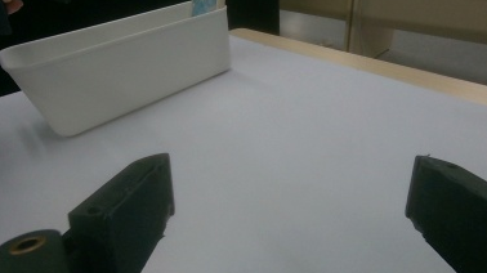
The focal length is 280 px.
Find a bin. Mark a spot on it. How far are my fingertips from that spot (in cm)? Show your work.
Where the fingertips would meet: at (285, 164), depth: about 11.2 cm
Bin: at (120, 71), depth: about 34.4 cm
Ahead = object depth - fingertip depth = 34.4 - 11.2 = 23.2 cm
Right of the fingertips: about -18.5 cm
Down from the fingertips: about -10.1 cm
Total distance = sqrt(ahead^2 + right^2 + down^2) = sqrt(23.2^2 + (-18.5)^2 + (-10.1)^2) = 31.3 cm
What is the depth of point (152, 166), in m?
0.082
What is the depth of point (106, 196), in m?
0.067
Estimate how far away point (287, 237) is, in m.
0.213
